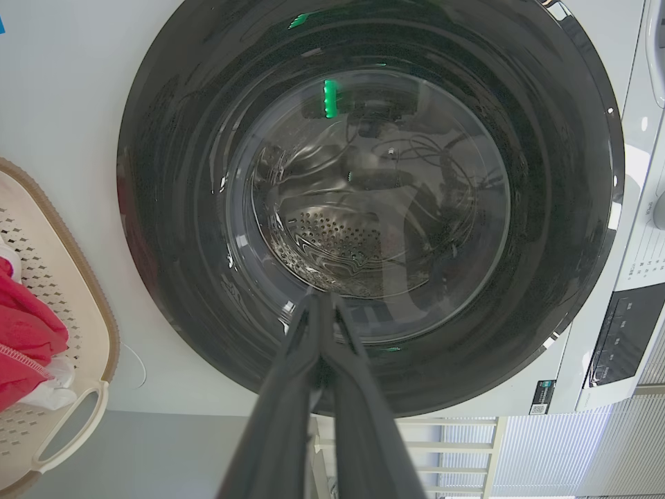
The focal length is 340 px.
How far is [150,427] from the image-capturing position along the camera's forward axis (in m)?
0.64

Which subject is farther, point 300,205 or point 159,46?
point 300,205

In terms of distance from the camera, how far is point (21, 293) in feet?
0.99

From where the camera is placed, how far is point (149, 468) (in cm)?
64.0

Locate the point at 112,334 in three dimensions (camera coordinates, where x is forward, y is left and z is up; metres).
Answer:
(0.396, 0.261, -0.101)

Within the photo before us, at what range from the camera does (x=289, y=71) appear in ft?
0.90

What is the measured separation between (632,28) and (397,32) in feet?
0.60

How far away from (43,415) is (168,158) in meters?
0.30

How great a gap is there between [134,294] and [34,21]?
0.28m

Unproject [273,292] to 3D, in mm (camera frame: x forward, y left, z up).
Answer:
(396, 70, -51)

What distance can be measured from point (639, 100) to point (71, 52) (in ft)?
1.60

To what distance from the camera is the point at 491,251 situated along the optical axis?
0.34m

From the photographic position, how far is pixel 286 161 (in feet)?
1.12

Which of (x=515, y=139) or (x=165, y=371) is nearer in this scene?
(x=515, y=139)

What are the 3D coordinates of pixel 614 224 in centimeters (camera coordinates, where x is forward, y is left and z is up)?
(29.1, -24.7, 2.2)

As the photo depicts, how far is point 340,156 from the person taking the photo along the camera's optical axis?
342mm

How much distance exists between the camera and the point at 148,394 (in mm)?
480

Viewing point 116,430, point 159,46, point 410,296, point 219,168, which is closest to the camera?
point 159,46

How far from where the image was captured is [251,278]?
0.38 m

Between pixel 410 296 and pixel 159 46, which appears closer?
pixel 159 46

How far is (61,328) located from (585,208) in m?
0.52

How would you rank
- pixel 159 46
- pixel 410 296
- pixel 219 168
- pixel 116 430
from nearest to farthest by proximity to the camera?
pixel 159 46, pixel 219 168, pixel 410 296, pixel 116 430

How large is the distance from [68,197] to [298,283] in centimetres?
26.1
